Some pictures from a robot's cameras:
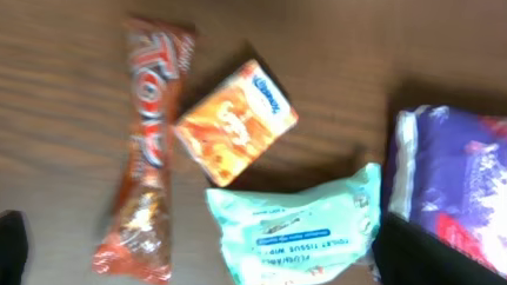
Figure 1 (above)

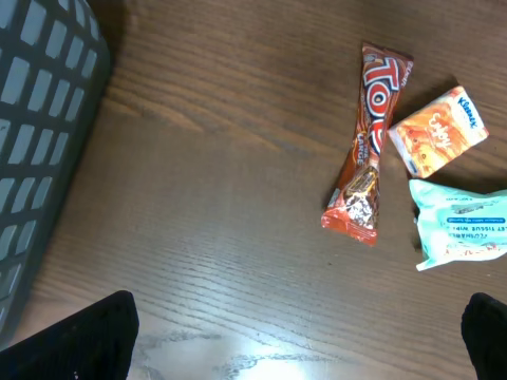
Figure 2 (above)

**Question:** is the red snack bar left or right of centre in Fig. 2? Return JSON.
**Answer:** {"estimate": "right"}

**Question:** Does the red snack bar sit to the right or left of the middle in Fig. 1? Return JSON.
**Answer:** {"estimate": "left"}

